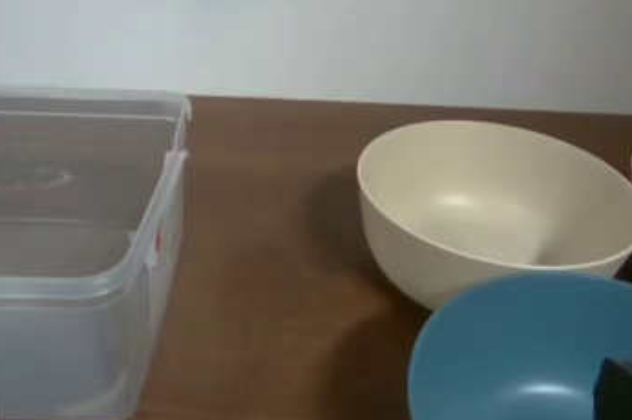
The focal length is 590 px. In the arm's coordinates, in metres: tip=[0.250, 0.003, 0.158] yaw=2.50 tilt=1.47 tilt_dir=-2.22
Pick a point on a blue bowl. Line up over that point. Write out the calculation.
Blue bowl: pixel (516, 344)
Where the gripper would land: below the picture
Error right in the picture ≈ 0.118 m
Error up in the picture ≈ 0.143 m
Picture right, in the arm's axes = (cos(yaw), sin(yaw)) = (cos(2.50), sin(2.50)) = (-0.801, 0.598)
Picture up, in the arm's axes = (-sin(yaw), cos(yaw)) = (-0.598, -0.801)
Move = error right · picture right + error up · picture up = 0.118 · (-0.801, 0.598) + 0.143 · (-0.598, -0.801) = (-0.180, -0.044) m
New position = tip + move = (0.250, 0.003) + (-0.180, -0.044) = (0.070, -0.041) m
Length of the move = √((-0.180)² + (-0.044)²) = 0.185 m
Lined up to begin with (within 0.02 m)? 0.185 ≥ 0.02, so no
